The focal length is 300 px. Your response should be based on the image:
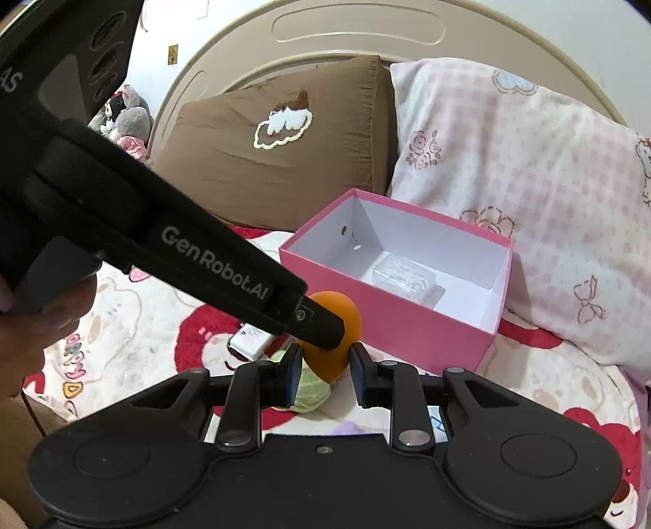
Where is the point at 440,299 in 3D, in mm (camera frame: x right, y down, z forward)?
(184, 27, 459)

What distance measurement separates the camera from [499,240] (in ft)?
1.329

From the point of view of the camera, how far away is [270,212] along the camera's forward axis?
58.6cm

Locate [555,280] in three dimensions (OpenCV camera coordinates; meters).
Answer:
(0.355, -0.004, 0.368)

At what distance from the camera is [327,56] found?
1.697ft

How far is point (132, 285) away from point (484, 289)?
0.636 m

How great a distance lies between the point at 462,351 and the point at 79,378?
0.517m

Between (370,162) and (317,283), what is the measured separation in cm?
26.5

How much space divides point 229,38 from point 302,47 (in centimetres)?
25.5

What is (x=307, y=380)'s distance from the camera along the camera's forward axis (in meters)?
0.304

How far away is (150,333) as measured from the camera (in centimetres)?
40.7

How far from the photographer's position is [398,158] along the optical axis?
537 millimetres

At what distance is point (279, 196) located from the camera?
1.861 feet

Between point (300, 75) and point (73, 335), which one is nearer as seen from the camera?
point (73, 335)

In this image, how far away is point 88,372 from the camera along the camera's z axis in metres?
0.328

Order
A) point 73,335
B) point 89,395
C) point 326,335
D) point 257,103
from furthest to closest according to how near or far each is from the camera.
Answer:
point 257,103 > point 73,335 > point 89,395 > point 326,335

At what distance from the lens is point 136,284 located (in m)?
0.493

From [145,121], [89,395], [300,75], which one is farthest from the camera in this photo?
[145,121]

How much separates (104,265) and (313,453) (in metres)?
0.681

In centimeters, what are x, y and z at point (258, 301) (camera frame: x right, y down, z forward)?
(-2.0, 0.5, 8.7)

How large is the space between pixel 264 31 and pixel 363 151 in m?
0.444

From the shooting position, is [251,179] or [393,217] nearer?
[393,217]

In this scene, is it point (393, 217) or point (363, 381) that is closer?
point (363, 381)
